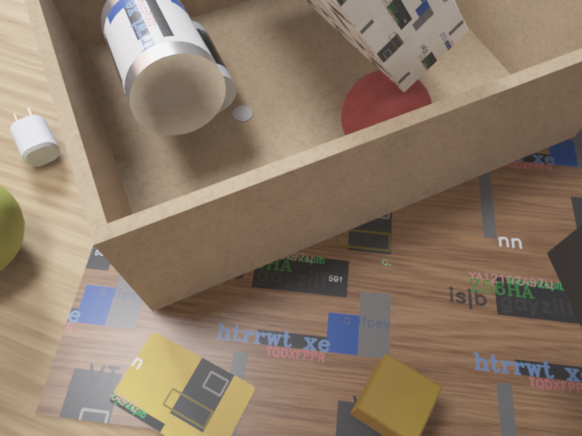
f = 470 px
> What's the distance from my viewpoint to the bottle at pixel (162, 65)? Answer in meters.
0.306
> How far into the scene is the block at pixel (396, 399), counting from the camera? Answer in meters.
0.285
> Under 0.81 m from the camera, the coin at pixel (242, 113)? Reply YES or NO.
YES.
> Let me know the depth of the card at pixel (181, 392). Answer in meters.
0.322
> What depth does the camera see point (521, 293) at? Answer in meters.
0.358
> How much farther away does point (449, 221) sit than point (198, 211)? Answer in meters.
0.127
